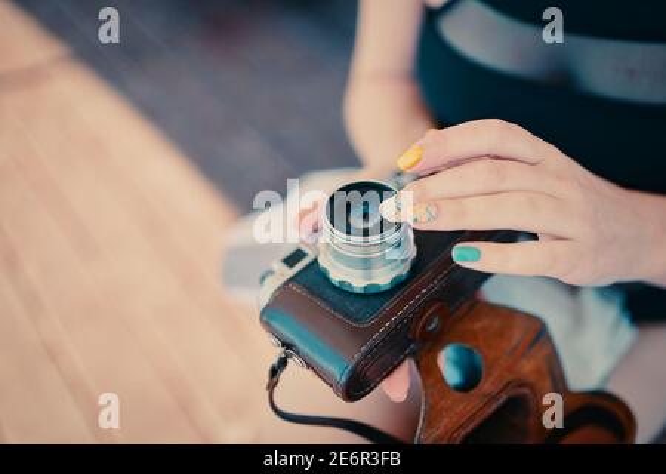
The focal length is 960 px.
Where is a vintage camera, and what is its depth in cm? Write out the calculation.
Pixel: (364, 291)
Endpoints: (281, 347), (509, 231)
Apparent span = √((509 − 281)² + (347 − 231)²) = 256 px
Physical span ≈ 12.4 cm
Distance = focal length × physical span / apparent span = 960 × 12.4 / 256 = 46.5 cm
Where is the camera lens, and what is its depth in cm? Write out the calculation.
Pixel: (364, 240)
Endpoints: (351, 182), (376, 292)
Apparent span = √((376 − 351)² + (292 − 182)²) = 113 px
Physical span ≈ 5.3 cm
Distance = focal length × physical span / apparent span = 960 × 5.3 / 113 = 45.0 cm
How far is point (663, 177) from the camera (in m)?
0.55
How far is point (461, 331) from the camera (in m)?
0.51
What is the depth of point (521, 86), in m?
0.55
